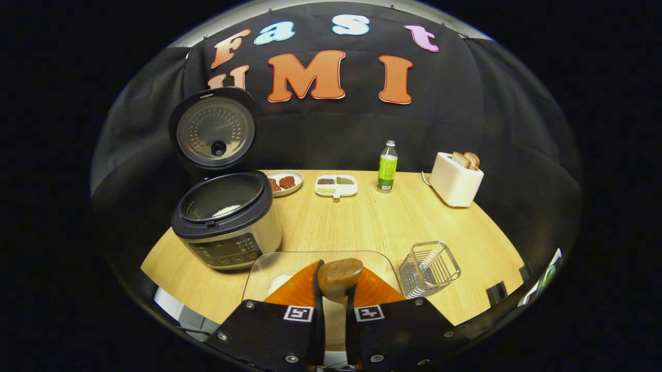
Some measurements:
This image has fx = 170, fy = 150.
Looking through the camera, the rice cooker at (227, 222) is about 22.7 cm away.
The estimated depth of pixel (368, 292) from the camera is 8.8 cm.
In the real scene, pixel (401, 164) and the worktop at (361, 222) are separated by 52.3 cm, point to point.
Of the wooden spoon at (340, 276) and pixel (401, 164), the lower depth value goes to the wooden spoon at (340, 276).
The worktop at (361, 222) has a depth from the camera of 46.0 cm.
